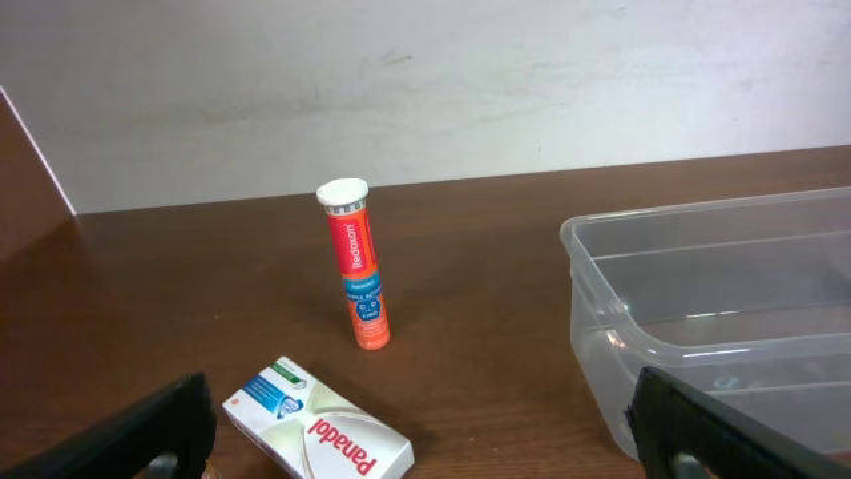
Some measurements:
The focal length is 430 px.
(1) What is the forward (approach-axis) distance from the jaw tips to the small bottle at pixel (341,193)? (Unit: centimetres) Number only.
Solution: 19.3
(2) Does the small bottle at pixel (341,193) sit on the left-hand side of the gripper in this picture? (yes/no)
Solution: Yes.
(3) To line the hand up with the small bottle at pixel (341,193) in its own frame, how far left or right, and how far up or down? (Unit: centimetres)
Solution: 5.4 left and 2.3 down
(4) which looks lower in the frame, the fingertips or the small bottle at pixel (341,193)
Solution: The fingertips.
